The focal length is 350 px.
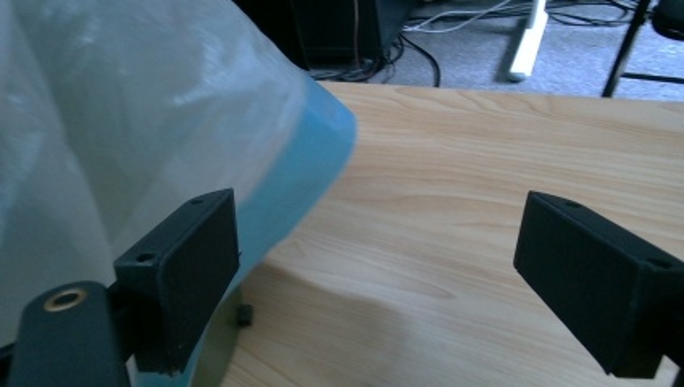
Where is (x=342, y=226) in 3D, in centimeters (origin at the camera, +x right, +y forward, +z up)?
(0.1, 23.1, -2.1)

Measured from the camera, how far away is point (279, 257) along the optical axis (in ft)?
0.740

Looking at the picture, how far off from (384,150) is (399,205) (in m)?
0.056

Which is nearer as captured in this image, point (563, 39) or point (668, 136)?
point (668, 136)

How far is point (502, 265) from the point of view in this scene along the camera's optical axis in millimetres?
189

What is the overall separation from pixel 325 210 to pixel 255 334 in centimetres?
9.1

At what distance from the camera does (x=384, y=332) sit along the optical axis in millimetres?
179

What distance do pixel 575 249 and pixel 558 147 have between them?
18.8 centimetres

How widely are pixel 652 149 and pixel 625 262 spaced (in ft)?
0.697

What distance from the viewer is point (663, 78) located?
1082mm

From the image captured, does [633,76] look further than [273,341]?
Yes

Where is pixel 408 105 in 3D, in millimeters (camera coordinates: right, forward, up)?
(59, 300, 76)

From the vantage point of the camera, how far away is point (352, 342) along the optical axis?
18.0cm

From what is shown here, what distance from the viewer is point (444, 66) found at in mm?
1393

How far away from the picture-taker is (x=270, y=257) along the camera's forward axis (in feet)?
0.745

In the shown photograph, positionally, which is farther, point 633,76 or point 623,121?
point 633,76

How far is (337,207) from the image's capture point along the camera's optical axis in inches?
9.54
